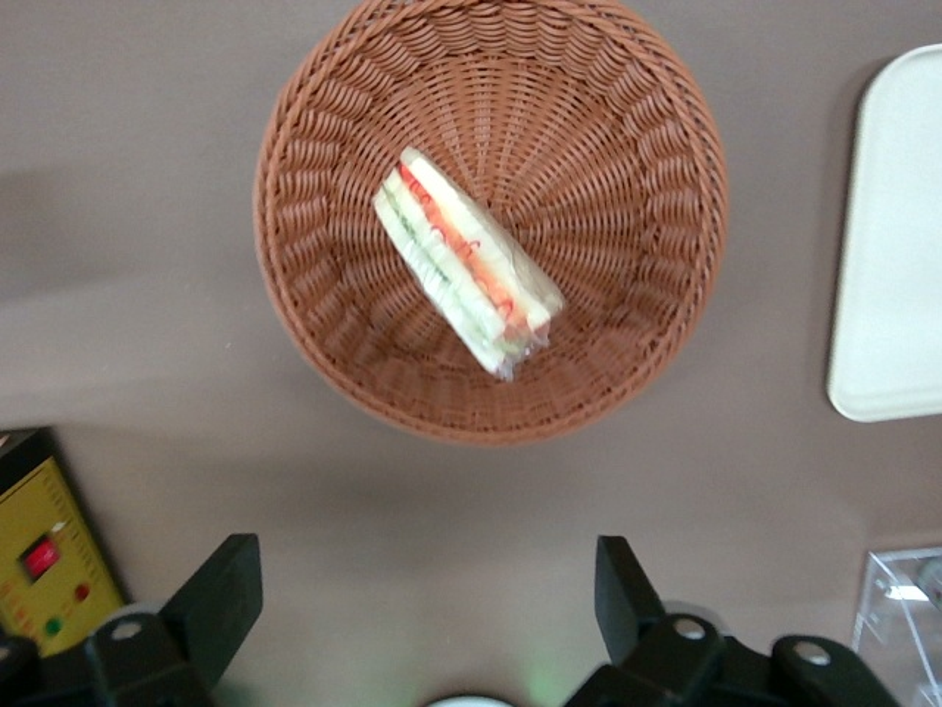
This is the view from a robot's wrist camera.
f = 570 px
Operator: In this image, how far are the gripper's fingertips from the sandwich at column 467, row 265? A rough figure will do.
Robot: About 0.19 metres straight-line.
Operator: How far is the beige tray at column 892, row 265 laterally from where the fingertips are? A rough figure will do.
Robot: Something like 0.32 metres to the right.
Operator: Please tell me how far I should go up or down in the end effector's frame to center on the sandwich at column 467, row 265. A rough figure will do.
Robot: You'd move 0.08 metres up.
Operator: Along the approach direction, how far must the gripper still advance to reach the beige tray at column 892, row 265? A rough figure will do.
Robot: That'd be 0.26 metres.
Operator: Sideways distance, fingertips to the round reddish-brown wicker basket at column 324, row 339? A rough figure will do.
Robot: Roughly 0.09 metres to the left.
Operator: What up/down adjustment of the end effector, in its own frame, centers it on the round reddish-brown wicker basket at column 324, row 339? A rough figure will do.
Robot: Move 0.03 metres up.
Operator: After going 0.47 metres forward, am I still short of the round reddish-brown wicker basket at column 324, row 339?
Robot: no
